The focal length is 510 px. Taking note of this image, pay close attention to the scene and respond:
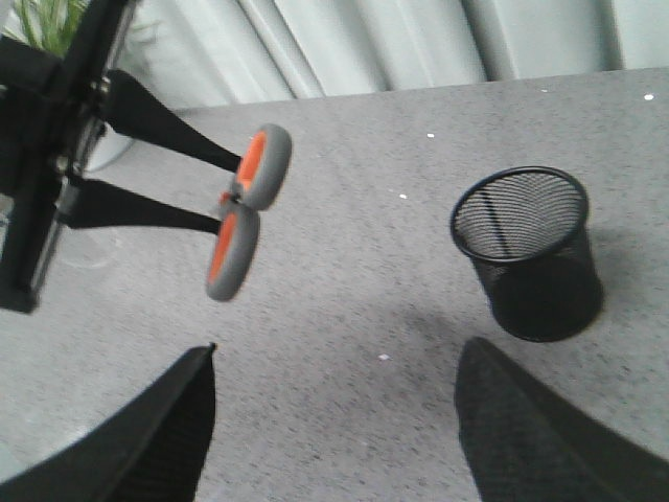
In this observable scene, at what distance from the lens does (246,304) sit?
1.814ft

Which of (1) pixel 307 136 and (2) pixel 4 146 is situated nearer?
(2) pixel 4 146

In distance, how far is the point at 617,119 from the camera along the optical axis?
49.5 cm

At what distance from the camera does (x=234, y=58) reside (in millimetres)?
863

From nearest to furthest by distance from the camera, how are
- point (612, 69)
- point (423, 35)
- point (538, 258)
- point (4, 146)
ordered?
point (4, 146), point (538, 258), point (612, 69), point (423, 35)

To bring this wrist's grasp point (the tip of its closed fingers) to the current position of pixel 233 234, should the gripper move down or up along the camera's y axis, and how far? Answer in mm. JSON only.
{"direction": "up", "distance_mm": 34}

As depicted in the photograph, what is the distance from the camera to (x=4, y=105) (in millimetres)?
202

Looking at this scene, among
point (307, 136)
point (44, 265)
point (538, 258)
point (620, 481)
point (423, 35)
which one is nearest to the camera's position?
point (620, 481)

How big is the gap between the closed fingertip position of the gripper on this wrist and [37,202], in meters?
0.17

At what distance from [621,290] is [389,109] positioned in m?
0.41

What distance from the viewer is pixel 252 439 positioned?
0.43 meters

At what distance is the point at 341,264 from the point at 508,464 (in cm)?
44.3

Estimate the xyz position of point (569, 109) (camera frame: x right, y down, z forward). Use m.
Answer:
(0.240, -0.136, 0.537)

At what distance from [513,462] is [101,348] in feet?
2.06

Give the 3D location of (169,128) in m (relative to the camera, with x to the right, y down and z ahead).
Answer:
(-0.078, -0.052, 0.238)

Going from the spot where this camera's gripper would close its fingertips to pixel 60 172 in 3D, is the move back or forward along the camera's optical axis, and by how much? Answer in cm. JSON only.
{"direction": "forward", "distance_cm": 10.6}

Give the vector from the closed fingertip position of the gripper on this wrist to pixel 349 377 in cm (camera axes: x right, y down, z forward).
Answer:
(0.9, 8.2, 31.0)

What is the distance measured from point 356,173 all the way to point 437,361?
29.7 cm

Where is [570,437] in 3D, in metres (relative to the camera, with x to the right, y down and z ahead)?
(0.033, 0.028, 0.073)

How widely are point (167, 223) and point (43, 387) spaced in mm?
501

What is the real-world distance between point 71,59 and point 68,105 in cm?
2.1

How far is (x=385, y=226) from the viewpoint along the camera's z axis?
1.775 feet

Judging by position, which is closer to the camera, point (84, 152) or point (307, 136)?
point (84, 152)

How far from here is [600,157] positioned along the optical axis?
0.47 m

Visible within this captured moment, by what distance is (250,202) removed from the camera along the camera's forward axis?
0.20 m

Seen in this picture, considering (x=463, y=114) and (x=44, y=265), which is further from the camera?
(x=463, y=114)

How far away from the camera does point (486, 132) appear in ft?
1.88
